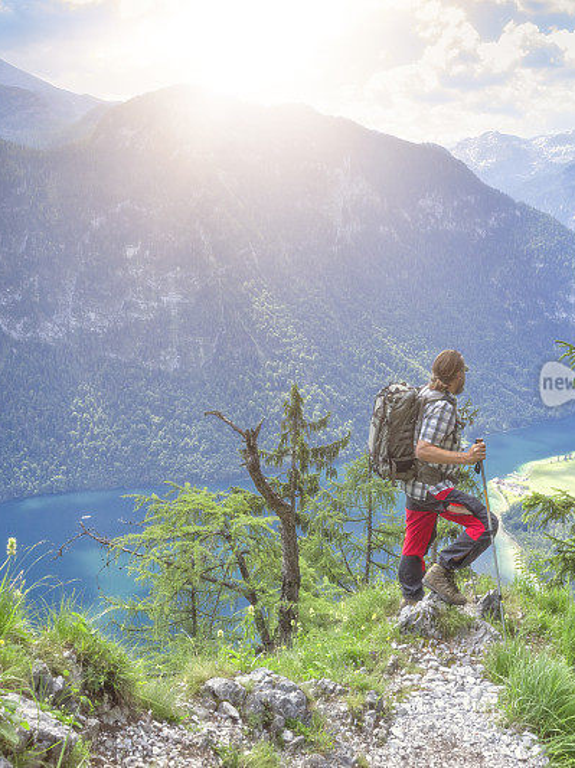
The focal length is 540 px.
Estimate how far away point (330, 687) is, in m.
4.273
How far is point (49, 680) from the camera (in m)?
2.957
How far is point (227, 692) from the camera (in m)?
3.879
